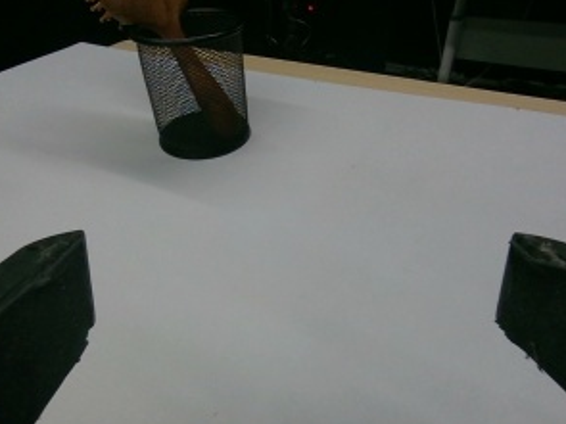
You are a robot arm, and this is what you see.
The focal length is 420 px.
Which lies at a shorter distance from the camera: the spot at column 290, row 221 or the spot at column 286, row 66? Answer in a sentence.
Looking at the spot at column 290, row 221 and the spot at column 286, row 66, the camera sits closer to the spot at column 290, row 221.
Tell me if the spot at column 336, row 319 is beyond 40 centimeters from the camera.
No.
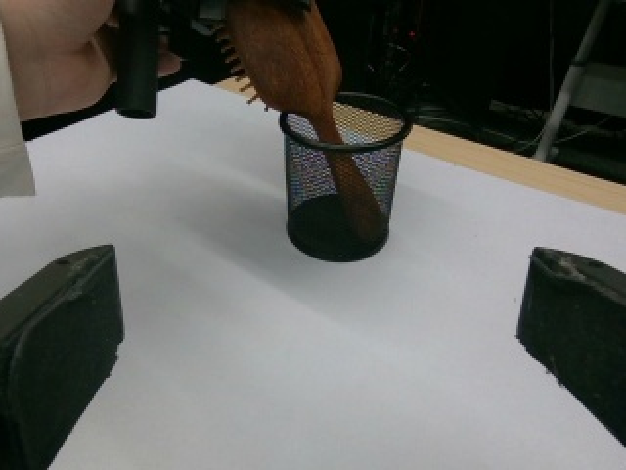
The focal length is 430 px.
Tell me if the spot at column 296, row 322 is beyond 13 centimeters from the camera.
Yes.
